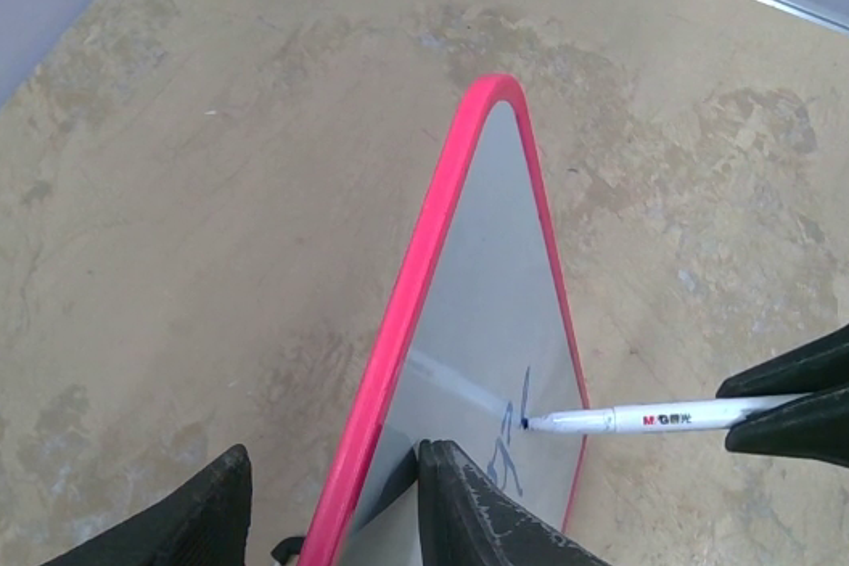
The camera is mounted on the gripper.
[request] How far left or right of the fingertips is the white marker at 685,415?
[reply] 10.7 cm right or so.
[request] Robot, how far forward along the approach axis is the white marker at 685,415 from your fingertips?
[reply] The white marker at 685,415: 5.1 cm.
